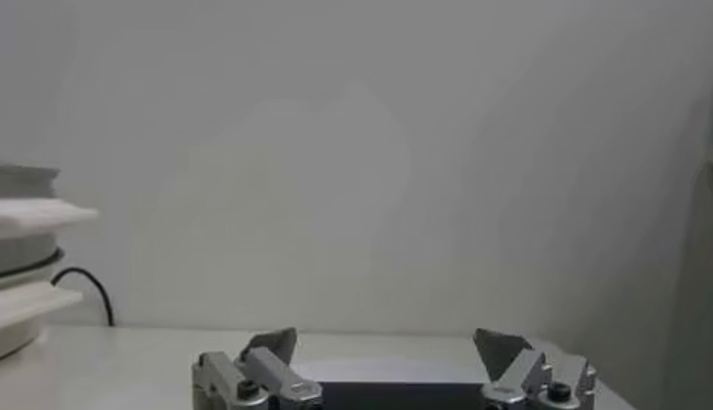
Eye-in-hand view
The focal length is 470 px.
Work out how far pixel 412,261 is from the camera's viewpoint.
1) 18.7 centimeters
2) 68.4 centimeters
3) 35.7 centimeters
2)
What's the camera depth reading for pixel 544,72?
1) 36.9 centimeters
2) 67.7 centimeters
3) 123.9 centimeters
2)
Pixel 479,281 is how far from the camera?
1) 42.4 centimeters
2) 69.1 centimeters
2)
